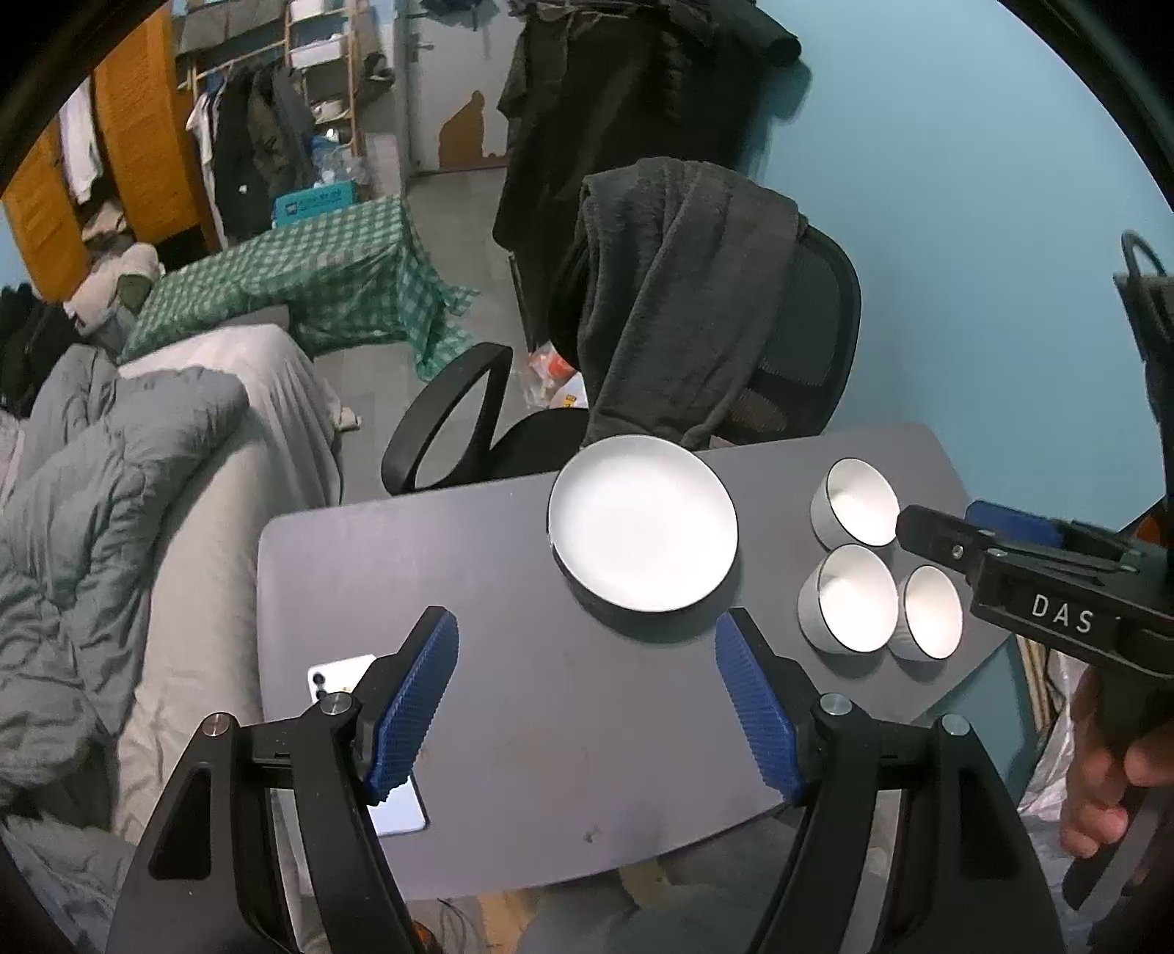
Point to a white plate, then give the depth in millimetres.
=> x=643, y=522, 431 millimeters
Where in the image do you see a black office chair, and how far from the camera (in millimetres)?
=> x=800, y=346, 555 millimeters
Locate a grey table and estimate the distance from the camera (millimetres).
=> x=514, y=720, 338 millimeters
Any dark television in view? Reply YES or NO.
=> NO
